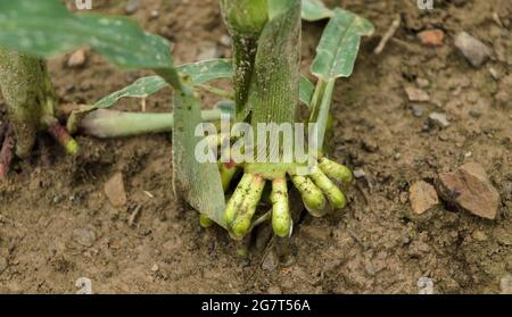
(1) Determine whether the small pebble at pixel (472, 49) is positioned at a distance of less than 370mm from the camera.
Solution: no
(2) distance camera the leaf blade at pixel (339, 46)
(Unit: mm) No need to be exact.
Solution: 701mm
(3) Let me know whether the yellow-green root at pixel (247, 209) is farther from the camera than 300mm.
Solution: yes
